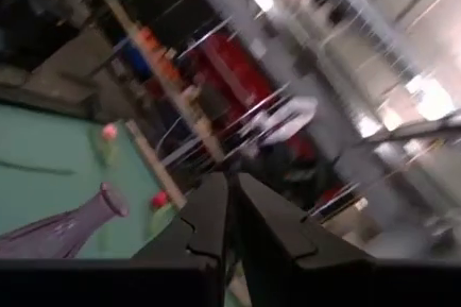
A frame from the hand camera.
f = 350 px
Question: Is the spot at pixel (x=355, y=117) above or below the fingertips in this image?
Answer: above

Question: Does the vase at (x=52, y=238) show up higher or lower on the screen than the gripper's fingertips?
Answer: lower

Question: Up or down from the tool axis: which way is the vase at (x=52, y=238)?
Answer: down

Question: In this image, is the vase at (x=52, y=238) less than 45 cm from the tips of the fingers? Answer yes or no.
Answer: yes

